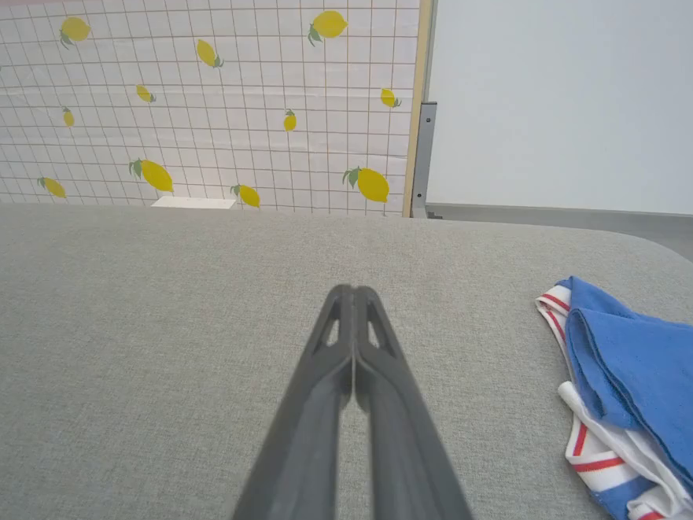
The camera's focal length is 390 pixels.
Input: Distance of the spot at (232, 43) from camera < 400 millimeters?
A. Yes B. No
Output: B. No
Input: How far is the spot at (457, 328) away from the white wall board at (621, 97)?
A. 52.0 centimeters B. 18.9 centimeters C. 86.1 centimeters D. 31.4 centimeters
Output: C. 86.1 centimeters
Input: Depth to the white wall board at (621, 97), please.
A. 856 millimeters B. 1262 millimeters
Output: A. 856 millimeters
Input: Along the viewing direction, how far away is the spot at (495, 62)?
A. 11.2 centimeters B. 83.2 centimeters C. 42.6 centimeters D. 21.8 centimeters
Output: B. 83.2 centimeters
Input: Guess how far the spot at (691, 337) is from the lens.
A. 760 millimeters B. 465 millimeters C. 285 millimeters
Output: C. 285 millimeters
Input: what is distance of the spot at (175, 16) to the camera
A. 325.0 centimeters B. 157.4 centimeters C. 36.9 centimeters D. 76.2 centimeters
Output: D. 76.2 centimeters
